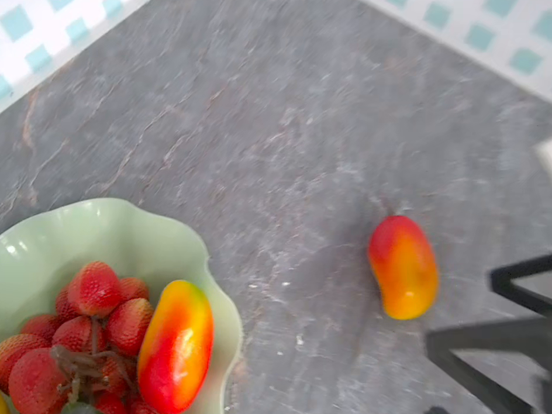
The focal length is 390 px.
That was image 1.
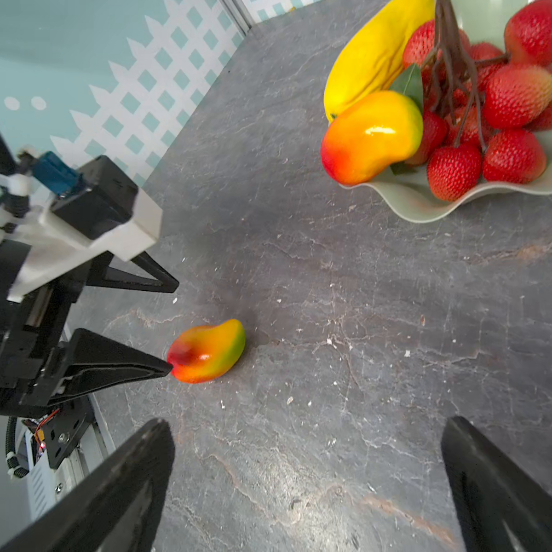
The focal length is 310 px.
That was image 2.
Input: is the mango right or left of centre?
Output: right
